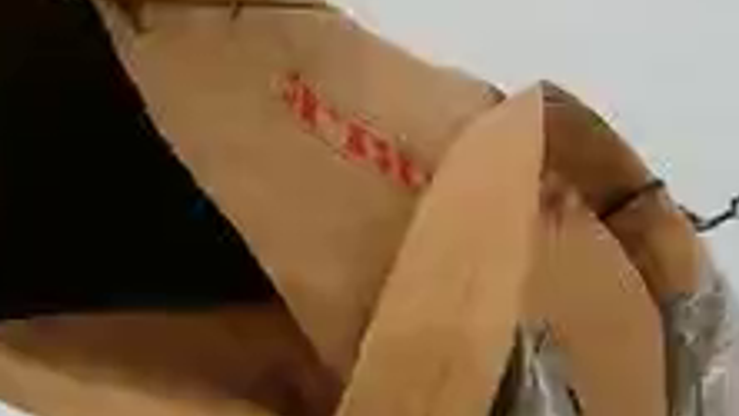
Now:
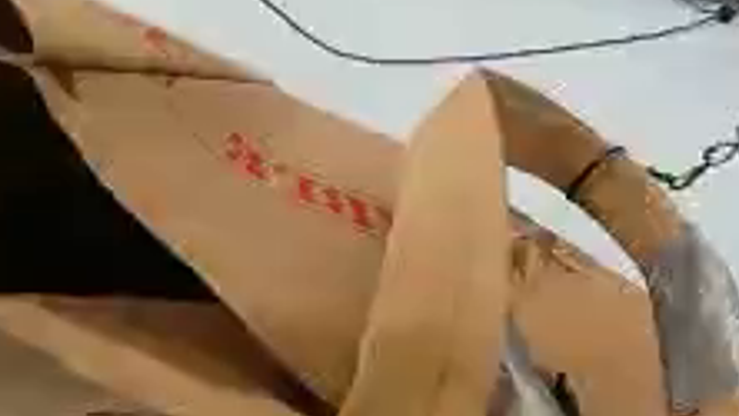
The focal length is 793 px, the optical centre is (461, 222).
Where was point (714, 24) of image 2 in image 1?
out of view
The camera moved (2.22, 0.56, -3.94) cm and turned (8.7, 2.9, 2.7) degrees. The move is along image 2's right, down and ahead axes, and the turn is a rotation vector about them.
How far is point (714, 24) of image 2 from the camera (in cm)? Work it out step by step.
Same point in image 1: out of view, so can't triangulate
Depth by eye ≈ 214.7 cm
